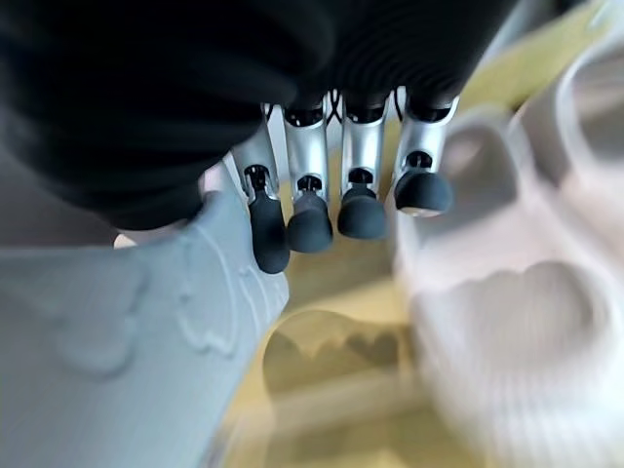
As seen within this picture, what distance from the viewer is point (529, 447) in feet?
0.417

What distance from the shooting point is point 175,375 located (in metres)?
0.069

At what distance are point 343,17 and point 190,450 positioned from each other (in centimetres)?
9.6

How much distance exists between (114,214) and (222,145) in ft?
0.099

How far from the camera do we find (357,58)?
0.056 m

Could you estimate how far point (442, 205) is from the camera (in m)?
0.105

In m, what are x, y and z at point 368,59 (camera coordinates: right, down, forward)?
(0.013, -0.034, 0.056)

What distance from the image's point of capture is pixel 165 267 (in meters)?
0.069

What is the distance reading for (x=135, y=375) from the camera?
6.1cm

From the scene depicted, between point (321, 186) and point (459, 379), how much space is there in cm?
12.5

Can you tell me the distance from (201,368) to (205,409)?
0.010 m

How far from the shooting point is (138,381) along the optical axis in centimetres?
6.1

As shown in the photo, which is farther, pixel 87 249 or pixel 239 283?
pixel 239 283

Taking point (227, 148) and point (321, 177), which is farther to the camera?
point (321, 177)

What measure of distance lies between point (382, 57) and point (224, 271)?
0.211 feet

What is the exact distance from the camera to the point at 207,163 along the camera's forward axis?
6.5 cm

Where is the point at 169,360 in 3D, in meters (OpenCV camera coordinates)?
(-0.029, 0.025, 0.069)

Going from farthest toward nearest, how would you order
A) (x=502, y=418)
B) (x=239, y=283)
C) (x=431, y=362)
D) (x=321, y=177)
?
1. (x=431, y=362)
2. (x=502, y=418)
3. (x=321, y=177)
4. (x=239, y=283)

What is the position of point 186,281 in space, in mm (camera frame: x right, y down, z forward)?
(-27, 8, 75)

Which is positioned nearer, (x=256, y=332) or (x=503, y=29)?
(x=256, y=332)

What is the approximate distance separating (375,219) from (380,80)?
0.140ft

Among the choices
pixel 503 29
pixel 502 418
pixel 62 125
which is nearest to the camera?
pixel 62 125

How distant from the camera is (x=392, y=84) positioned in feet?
0.210
